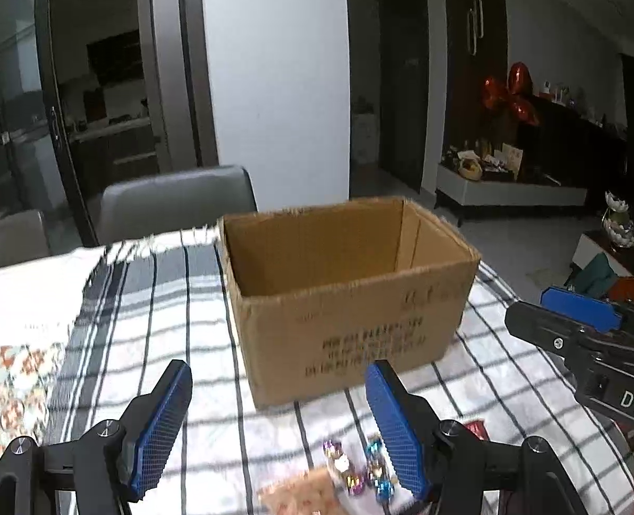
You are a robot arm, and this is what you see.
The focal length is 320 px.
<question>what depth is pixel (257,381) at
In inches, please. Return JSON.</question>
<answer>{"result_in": 10.7}</answer>
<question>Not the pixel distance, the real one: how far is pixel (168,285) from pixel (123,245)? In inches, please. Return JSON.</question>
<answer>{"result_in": 8.6}</answer>
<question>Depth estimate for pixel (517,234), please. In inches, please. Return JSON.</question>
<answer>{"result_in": 89.4}</answer>
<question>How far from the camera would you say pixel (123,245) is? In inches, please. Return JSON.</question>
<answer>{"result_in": 23.6}</answer>
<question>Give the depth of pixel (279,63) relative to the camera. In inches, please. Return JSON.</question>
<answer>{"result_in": 45.3}</answer>
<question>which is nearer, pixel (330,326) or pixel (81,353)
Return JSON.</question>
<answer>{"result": "pixel (330,326)"}</answer>
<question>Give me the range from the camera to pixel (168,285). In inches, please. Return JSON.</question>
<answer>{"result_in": 19.0}</answer>
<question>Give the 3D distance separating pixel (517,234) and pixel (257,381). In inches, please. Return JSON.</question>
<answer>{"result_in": 104.3}</answer>
